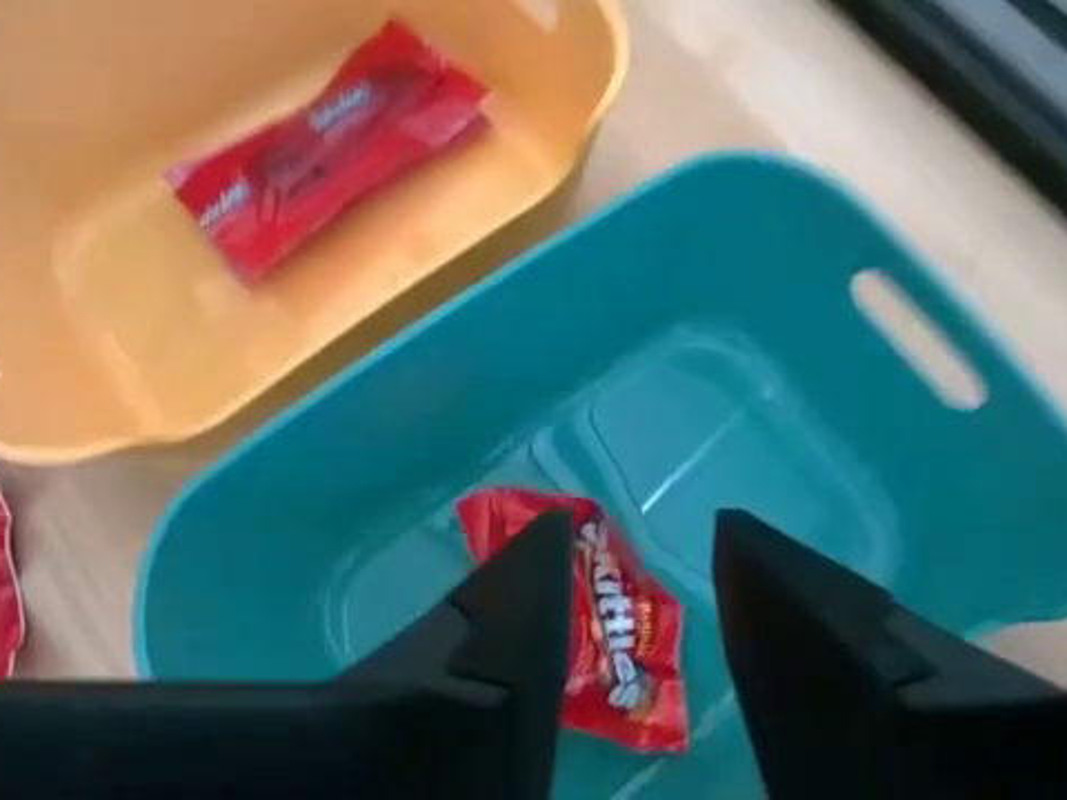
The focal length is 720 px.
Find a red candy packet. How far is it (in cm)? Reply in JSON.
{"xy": [265, 192], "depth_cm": 25.7}
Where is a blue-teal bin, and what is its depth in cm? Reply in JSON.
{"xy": [659, 374], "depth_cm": 25.2}
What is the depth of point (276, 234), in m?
0.250
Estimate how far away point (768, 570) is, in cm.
8.2
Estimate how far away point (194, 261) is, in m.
0.267
